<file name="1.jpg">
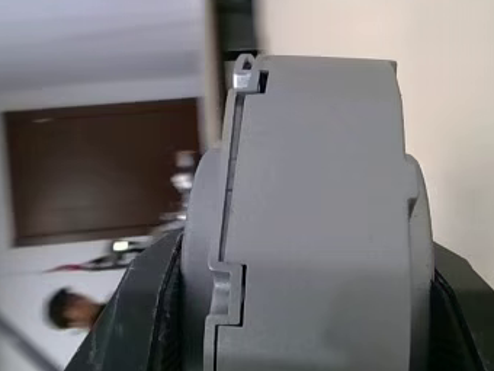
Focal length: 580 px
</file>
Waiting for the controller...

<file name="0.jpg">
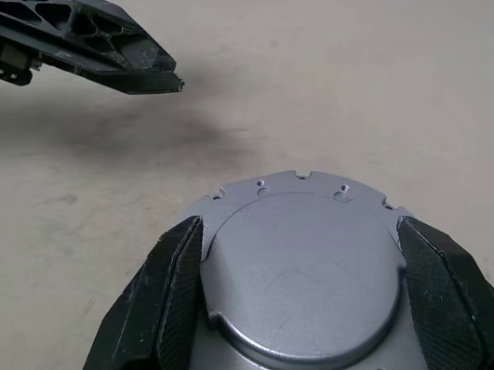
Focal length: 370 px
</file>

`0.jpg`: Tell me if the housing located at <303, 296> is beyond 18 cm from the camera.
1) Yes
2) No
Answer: 2) No
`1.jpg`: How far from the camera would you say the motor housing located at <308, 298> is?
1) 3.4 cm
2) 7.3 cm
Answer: 2) 7.3 cm
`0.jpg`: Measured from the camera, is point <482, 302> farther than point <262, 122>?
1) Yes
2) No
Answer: 2) No
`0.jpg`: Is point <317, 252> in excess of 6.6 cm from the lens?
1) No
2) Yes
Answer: 2) Yes
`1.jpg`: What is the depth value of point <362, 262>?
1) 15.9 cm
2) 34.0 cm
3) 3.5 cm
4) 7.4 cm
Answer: 4) 7.4 cm
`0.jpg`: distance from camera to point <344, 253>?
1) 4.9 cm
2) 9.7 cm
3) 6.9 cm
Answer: 2) 9.7 cm
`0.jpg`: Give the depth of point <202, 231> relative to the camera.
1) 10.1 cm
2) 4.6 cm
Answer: 1) 10.1 cm
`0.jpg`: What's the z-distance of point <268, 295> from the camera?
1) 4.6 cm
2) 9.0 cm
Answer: 2) 9.0 cm
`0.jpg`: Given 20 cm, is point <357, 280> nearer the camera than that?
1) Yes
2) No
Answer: 1) Yes
